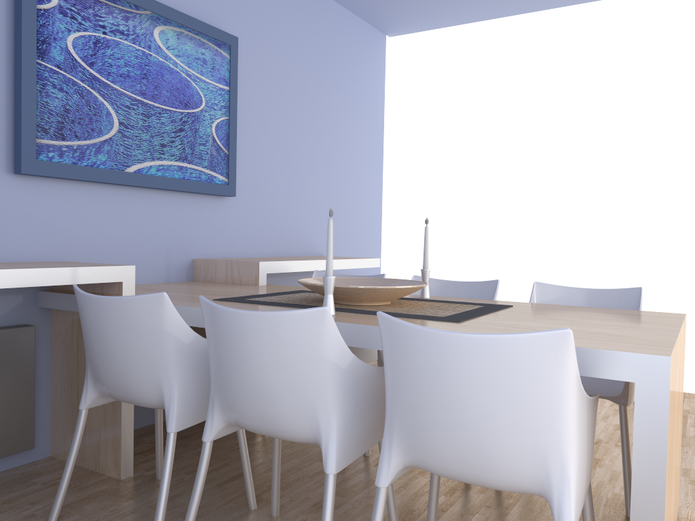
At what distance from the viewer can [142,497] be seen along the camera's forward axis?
2203 mm

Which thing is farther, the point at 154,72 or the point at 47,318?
the point at 154,72

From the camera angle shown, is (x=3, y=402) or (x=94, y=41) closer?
(x=3, y=402)

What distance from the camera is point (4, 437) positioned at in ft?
7.68

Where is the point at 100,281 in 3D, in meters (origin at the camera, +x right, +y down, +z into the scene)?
(-0.92, 0.08, 2.25)

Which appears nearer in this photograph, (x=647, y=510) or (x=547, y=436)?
(x=547, y=436)

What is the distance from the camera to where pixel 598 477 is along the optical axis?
2.49 meters

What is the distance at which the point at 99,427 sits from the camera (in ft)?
7.94

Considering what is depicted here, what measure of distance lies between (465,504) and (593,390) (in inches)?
25.9

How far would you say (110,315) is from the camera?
1.83 m

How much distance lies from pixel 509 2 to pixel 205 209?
2699 millimetres

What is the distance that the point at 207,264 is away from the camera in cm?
322

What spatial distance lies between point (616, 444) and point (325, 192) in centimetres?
248

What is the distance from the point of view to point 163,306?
1793mm

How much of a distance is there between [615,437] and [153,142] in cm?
271

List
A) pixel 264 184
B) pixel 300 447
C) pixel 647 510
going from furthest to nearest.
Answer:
pixel 264 184 → pixel 300 447 → pixel 647 510

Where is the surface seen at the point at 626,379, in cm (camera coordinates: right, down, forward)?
(63, 27, 136)

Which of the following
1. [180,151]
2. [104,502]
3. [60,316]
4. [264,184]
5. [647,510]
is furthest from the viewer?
[264,184]

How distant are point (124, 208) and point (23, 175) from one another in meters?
0.51

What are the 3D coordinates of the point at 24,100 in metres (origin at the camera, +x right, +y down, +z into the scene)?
(-1.27, -0.63, 2.37)

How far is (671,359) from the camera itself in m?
1.34

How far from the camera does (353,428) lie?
1600 mm

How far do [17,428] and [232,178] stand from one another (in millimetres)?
1664
